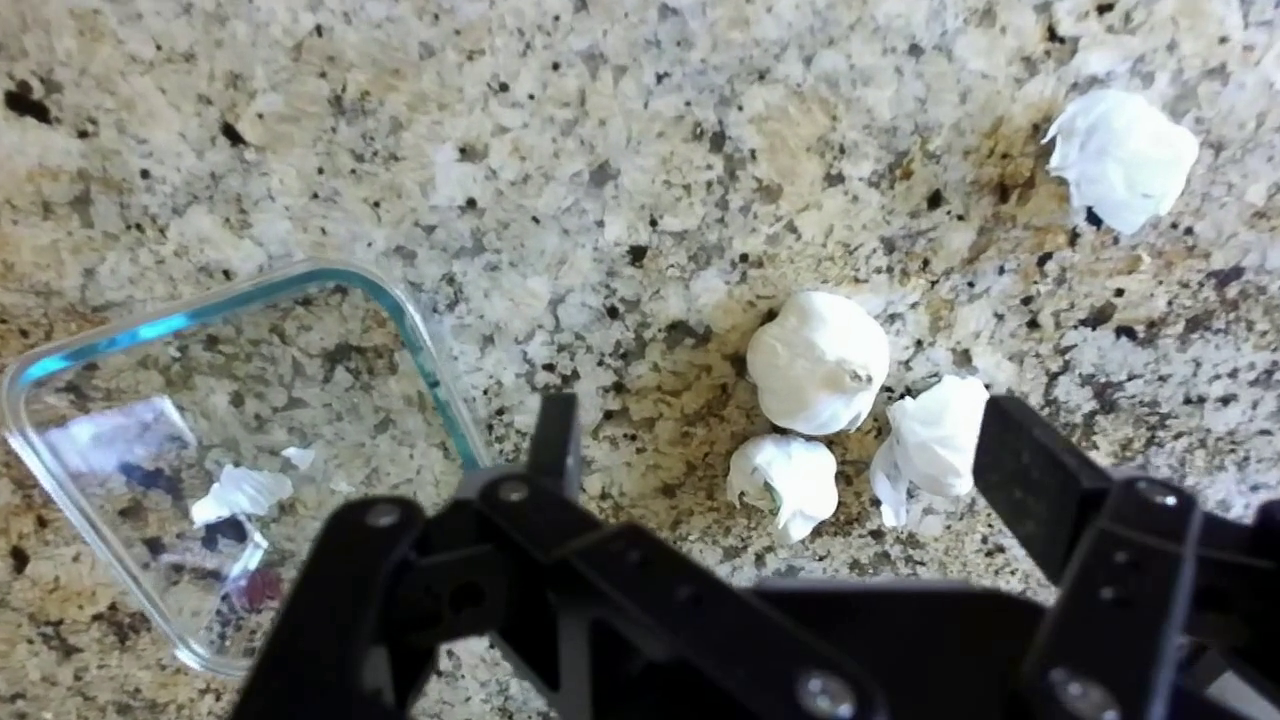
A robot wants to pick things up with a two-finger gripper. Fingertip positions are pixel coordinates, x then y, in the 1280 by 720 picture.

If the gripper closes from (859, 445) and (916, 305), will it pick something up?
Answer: No

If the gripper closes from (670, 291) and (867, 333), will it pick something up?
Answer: No

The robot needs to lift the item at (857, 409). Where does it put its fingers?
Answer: [[729, 401], [899, 310]]

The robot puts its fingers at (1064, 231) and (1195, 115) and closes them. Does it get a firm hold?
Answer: Yes

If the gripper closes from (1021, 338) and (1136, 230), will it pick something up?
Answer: No

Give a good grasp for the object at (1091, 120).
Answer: [[1065, 249], [1186, 78]]

